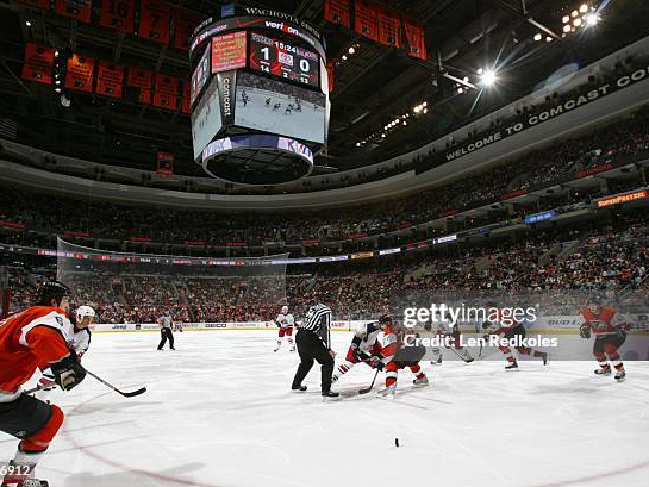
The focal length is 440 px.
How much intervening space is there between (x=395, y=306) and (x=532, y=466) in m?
8.61

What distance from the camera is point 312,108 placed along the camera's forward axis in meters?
13.8

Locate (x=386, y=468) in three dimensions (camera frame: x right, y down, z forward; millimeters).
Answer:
(471, 1710, 3346)

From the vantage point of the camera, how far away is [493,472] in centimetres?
322

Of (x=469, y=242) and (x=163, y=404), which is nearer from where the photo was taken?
(x=163, y=404)

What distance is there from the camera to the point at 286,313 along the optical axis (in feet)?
49.2

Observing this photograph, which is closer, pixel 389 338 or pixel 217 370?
pixel 389 338

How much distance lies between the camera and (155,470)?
10.9 feet

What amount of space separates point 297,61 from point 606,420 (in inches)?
479

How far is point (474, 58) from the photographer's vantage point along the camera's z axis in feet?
69.8

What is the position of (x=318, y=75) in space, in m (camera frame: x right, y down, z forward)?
(-0.19, -5.29, 13.88)

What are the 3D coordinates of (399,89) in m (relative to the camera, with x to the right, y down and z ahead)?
(4.13, -8.46, 24.27)

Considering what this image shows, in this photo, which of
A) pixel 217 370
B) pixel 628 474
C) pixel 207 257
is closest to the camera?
pixel 628 474

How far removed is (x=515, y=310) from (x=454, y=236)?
19615mm

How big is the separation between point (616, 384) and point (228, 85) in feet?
38.0

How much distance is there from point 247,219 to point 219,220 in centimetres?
247

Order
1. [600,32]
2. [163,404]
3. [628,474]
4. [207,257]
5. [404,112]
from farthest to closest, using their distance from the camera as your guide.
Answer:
[207,257] → [404,112] → [600,32] → [163,404] → [628,474]

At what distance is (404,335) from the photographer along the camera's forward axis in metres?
9.42

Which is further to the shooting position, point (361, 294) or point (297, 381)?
point (361, 294)

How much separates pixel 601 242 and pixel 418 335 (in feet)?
49.3

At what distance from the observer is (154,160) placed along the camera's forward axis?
3545 cm

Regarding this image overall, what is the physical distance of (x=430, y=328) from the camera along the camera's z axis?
10862mm

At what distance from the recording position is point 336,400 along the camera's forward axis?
6.05 m
